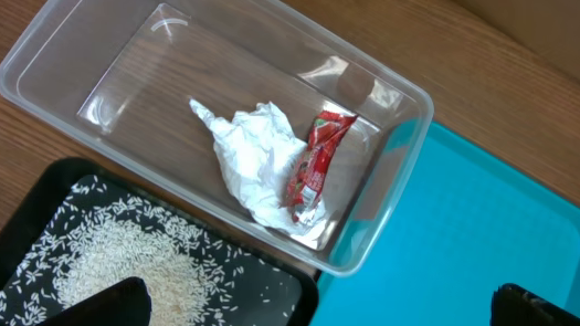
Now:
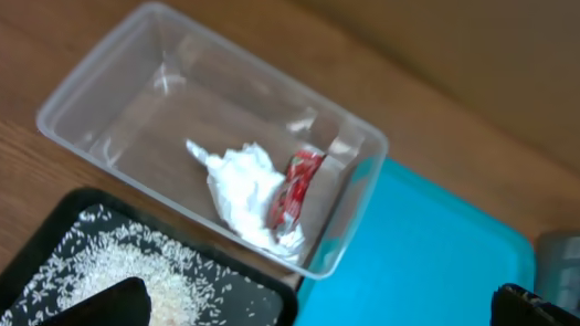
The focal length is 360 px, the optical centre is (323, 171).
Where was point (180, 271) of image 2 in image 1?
[186, 251]
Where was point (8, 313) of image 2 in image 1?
[1, 294]
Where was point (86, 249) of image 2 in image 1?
[81, 225]
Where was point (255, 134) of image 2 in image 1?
[273, 89]
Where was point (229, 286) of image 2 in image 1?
[241, 269]
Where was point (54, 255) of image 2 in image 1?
[47, 232]
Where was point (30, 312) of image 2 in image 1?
[25, 293]
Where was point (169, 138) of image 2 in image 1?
[170, 95]
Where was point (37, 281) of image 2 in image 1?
[29, 260]
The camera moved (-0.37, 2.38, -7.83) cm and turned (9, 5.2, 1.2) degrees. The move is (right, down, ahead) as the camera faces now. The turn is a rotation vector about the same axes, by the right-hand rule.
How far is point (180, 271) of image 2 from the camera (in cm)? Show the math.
Same point in image 1: (186, 251)
Lens distortion: small
Without the rotation = (186, 251) rotated by (-9, -5.2, -1.2) degrees = (141, 321)
Disparity in y = 321 - 271 = 50 px
Pixels from centre = 321 - 171 = 150 px
Depth = (focal length * move down - pixels from centre * move ahead) / disparity = (360 * 2.38 - 150 * (-7.83)) / 50 = (856.8 - (-1174.5)) / 50 = 2031.3 / 50 = 40.6 cm
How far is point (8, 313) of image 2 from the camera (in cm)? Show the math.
Same point in image 1: (1, 294)
Lens distortion: small
Without the rotation = (1, 294) rotated by (-9, -5.2, -1.2) degrees = (-88, 386)
Disparity in x = -88 - 8 = -96 px
Pixels from centre = -88 - 323 = -411 px
Depth = (focal length * move right - pixels from centre * move ahead) / disparity = (360 * (-0.37) - (-411) * (-7.83)) / (-96) = (-133.2 - 3218.13) / (-96) = -3351.33 / (-96) = 34.9 cm
